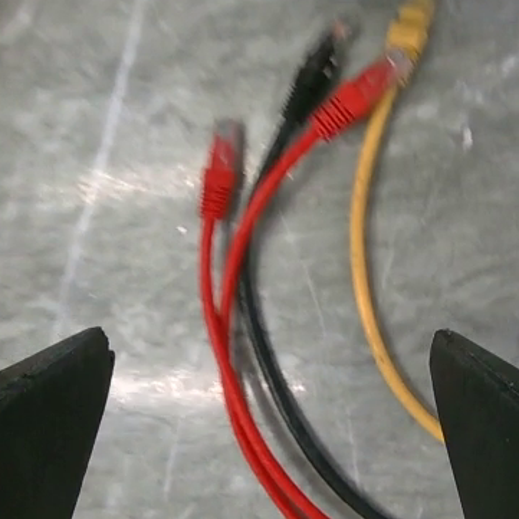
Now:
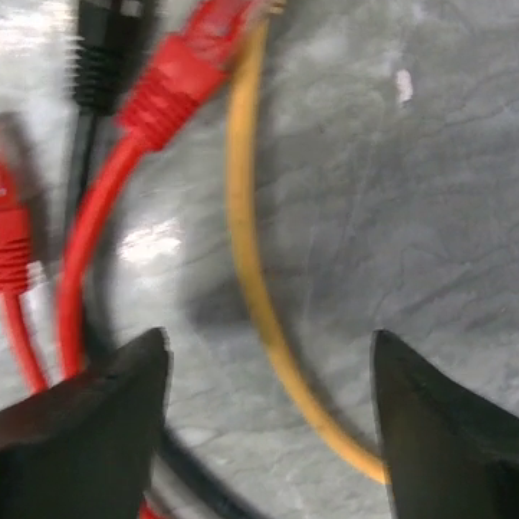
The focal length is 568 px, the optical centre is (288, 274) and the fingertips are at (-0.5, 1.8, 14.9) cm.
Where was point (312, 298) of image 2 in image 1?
[391, 265]
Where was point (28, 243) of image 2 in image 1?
[228, 194]
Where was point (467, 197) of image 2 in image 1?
[499, 210]
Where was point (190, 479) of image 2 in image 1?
[277, 399]
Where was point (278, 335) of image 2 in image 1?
[364, 289]
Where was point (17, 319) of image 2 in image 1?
[207, 242]
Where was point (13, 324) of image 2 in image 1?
[203, 244]
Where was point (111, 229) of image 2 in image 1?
[277, 198]
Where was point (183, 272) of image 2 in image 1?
[313, 234]
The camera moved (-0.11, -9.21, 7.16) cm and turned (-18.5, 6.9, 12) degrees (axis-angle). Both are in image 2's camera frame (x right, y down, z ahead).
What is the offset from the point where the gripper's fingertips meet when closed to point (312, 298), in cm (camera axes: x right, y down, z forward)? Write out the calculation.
Match in image 1: (391, 265)
Lens distortion: small
Corrected for the turn = (391, 265) rotated by (18.5, -6.9, -12) degrees = (302, 61)
Shift in y = 61 - 298 = -237 px
Pixels from centre = 61 - 274 = -213 px
Depth = (focal length · move down - pixels from centre · move ahead) / shift = (568 · (-9.21) - (-213) · 7.16) / (-237) = (-5231.28 - (-1525.08)) / (-237) = -3706.2 / (-237) = 15.6 cm
Right of the camera = (x - centre x) · depth / focal length = (312 - 288) · 15.6 / 568 = 0.7 cm
Down from the camera = (y - centre y) · depth / focal length = (298 - 274) · 15.6 / 568 = 0.7 cm
From the fingertips = (right, down, depth) - fingertips = (0.7, 0.7, 15.6) - (-0.5, 1.8, 14.9) = (1.2, -1.1, 0.7) cm
Between the fingers? maybe
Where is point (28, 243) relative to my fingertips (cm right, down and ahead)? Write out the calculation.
Match in image 1: (228, 194)
Lens distortion: small
Corrected for the turn = (228, 194) rotated by (18.5, -6.9, -12) degrees = (109, 12)
Shift in y = 12 - 243 = -231 px
Pixels from centre = 12 - 274 = -262 px
Depth = (focal length · move down - pixels from centre · move ahead) / shift = (568 · (-9.21) - (-262) · 7.16) / (-231) = (-5231.28 - (-1875.92)) / (-231) = -3355.36 / (-231) = 14.5 cm
Right of the camera = (x - centre x) · depth / focal length = (28 - 288) · 14.5 / 568 = -6.6 cm
Down from the camera = (y - centre y) · depth / focal length = (243 - 274) · 14.5 / 568 = -0.8 cm
From the fingertips = (right, down, depth) - fingertips = (-6.6, -0.8, 14.5) - (-0.5, 1.8, 14.9) = (-6.1, -2.6, -0.4) cm
Between the fingers? no
